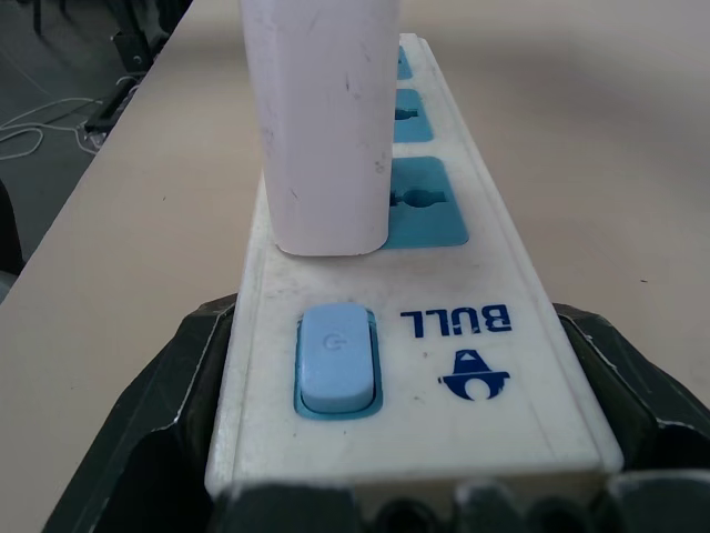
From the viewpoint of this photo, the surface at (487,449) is 6 cm away.
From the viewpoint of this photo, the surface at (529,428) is 6 cm away.
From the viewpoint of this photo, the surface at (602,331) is 7 cm away.
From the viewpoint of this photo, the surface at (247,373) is 7 cm away.
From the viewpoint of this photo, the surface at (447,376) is 7 cm away.
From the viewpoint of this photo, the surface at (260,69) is 6 cm away.
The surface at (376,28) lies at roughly 6 cm from the camera.
